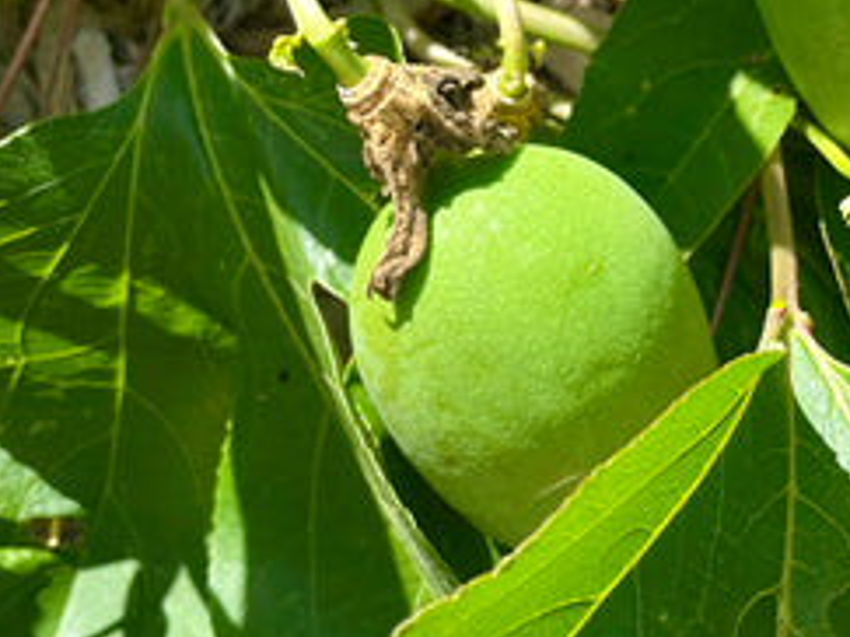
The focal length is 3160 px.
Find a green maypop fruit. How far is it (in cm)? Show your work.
Position in the image: (526, 330)
Edges: (449, 502), (599, 166)
Span in the image = sqrt((599 - 449)**2 + (502 - 166)**2) = 368 px
Actual span ~ 4.6 cm
Depth = focal length * actual span / span in the image = 3160 * 4.6 / 368 = 39.5 cm
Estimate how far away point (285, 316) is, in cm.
43.0
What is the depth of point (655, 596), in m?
0.396
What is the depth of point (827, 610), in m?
0.406
